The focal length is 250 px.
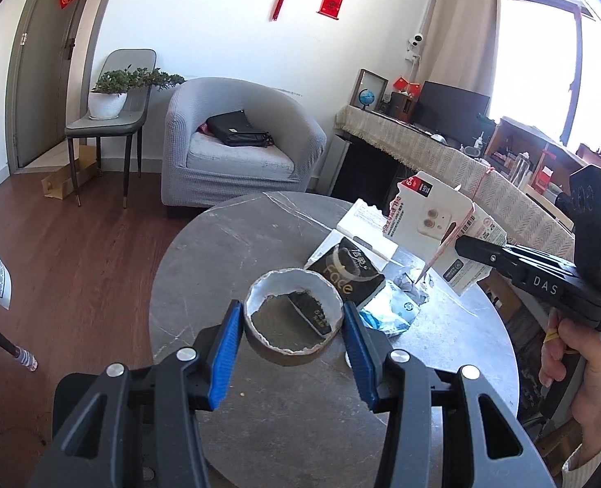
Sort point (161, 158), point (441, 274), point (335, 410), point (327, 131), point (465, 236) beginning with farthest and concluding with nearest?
point (327, 131), point (161, 158), point (441, 274), point (465, 236), point (335, 410)

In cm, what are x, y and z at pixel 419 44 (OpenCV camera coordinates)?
(92.6, -151.1, 129.7)

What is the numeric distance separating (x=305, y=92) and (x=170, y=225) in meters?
1.184

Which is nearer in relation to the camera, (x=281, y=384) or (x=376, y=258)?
(x=281, y=384)

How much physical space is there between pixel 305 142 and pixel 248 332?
1.073 metres

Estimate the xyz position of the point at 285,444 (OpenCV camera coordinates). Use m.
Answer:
(-0.008, 0.129, 0.124)

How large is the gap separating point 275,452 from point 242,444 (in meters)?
0.022

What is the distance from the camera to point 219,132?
1.115m

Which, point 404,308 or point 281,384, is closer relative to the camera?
point 281,384

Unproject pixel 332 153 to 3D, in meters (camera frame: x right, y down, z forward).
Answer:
(0.225, -0.618, 1.642)

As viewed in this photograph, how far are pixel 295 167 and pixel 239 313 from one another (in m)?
1.086

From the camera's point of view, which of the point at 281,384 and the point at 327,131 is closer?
the point at 281,384

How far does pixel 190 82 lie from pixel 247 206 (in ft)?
3.672

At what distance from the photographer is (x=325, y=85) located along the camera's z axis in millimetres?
1453

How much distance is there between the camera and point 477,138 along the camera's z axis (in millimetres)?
1025

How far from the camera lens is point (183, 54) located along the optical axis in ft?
3.430

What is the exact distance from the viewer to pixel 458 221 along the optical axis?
0.180m

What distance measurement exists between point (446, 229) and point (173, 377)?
0.703 feet

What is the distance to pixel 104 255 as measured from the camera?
2.587 feet

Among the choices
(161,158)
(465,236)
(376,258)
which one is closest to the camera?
(465,236)

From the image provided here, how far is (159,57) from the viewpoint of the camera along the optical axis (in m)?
1.000

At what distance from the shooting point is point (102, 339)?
54.3 cm

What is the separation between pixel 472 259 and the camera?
7.01 inches
